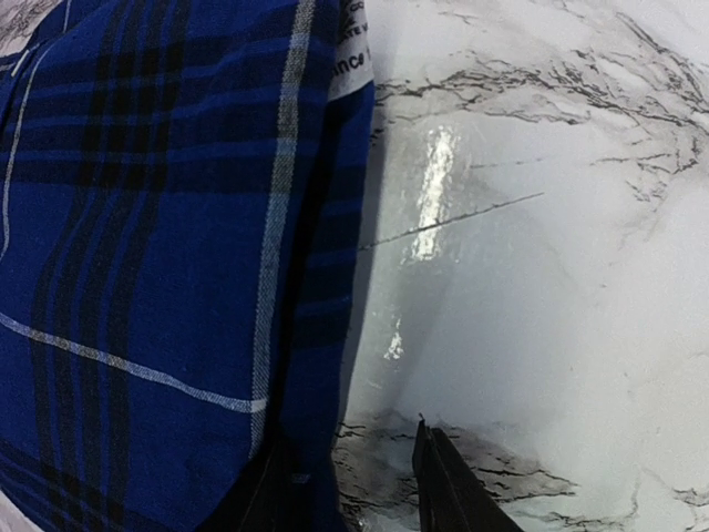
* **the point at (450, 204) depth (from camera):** 3.9 in
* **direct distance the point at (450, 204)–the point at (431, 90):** 1.4 in
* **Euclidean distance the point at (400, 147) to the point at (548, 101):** 1.9 in
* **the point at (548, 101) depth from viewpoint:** 3.7 in
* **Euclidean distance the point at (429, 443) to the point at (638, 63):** 5.3 in
